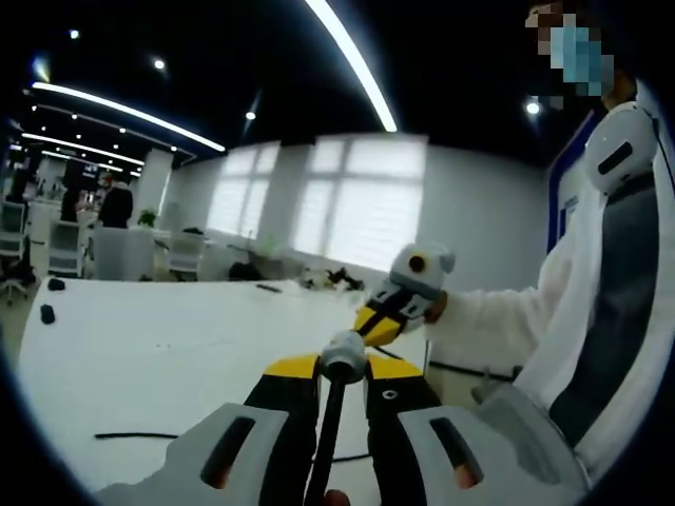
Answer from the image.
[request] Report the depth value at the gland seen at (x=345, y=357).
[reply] Roughly 0.09 m.
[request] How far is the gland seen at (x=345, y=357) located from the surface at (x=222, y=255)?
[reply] Roughly 2.40 m.
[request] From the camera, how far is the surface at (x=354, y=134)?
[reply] Roughly 2.66 m.
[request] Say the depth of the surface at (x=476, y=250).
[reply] Roughly 1.98 m.
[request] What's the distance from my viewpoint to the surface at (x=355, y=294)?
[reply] Roughly 1.76 m.
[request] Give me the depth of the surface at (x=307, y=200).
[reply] Roughly 2.87 m.
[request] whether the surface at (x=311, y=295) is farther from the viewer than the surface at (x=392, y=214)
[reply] No.
